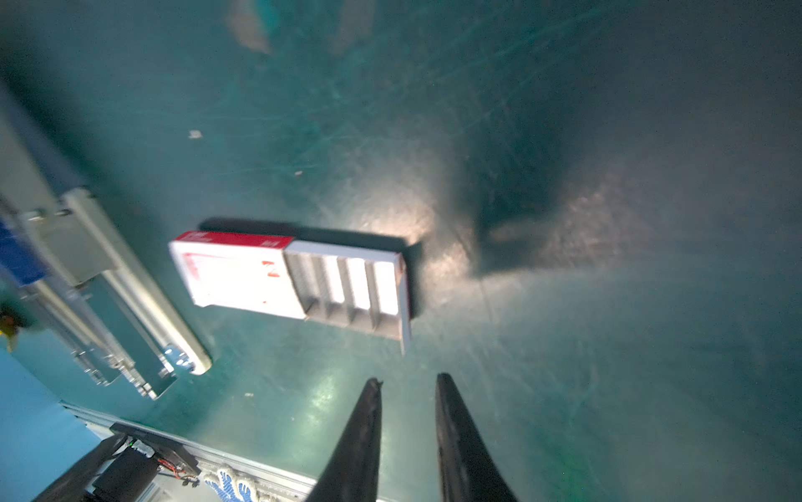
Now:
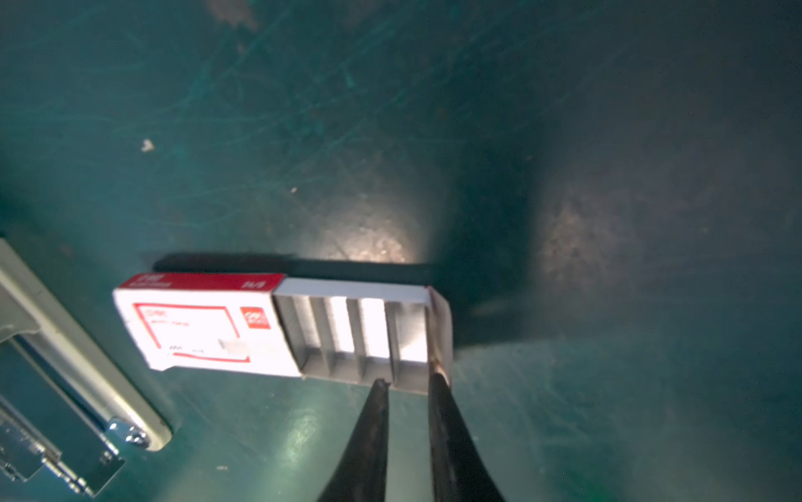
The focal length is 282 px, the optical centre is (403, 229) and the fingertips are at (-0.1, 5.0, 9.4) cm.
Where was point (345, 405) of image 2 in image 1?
[340, 346]
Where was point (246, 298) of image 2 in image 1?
[264, 253]
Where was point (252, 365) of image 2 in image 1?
[268, 307]
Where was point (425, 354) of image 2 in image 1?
[396, 308]
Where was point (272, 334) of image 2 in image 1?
[283, 283]
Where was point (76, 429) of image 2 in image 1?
[142, 348]
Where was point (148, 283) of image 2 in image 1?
[195, 238]
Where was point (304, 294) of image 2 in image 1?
[307, 253]
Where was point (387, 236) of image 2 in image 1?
[368, 212]
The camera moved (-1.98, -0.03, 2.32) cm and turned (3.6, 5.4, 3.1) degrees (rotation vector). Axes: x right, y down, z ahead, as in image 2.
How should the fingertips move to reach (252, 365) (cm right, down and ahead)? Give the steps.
Same point in image 1: (268, 307)
Lens distortion: small
With the camera's turn undone = (268, 307) rotated by (-3.6, -5.4, -3.1) degrees = (236, 340)
Shift in y = 340 − 365 = -25 px
Pixels from centre = 340 − 229 = 111 px
Depth = (focal length × move down − pixels from centre × move ahead) / shift = (282 × (-0.03) − 111 × 2.32) / (-25) = (-8.46 − 257.52) / (-25) = -265.98 / (-25) = 10.6 cm
Right of the camera ≈ -5.7 cm
Down from the camera ≈ 4.8 cm
Offset = (right, down, depth) − fingertips = (-5.7, 4.8, 10.6) − (-0.1, 5.0, 9.4) = (-5.6, -0.2, 1.2) cm
Between the fingers? no
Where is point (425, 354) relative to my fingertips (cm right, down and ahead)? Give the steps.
Same point in image 1: (396, 308)
Lens distortion: small
With the camera's turn undone = (396, 308) rotated by (-3.6, -5.4, -3.1) degrees = (374, 329)
Shift in x = 374 − 425 = -51 px
Pixels from centre = 374 − 403 = -29 px
Depth = (focal length × move right − pixels from centre × move ahead) / shift = (282 × (-1.98) − (-29) × 2.32) / (-51) = (-558.36 − (-67.28)) / (-51) = -491.08 / (-51) = 9.6 cm
Right of the camera ≈ 0.7 cm
Down from the camera ≈ 4.0 cm
Offset = (right, down, depth) − fingertips = (0.7, 4.0, 9.6) − (-0.1, 5.0, 9.4) = (0.8, -1.0, 0.2) cm
Between the fingers? maybe
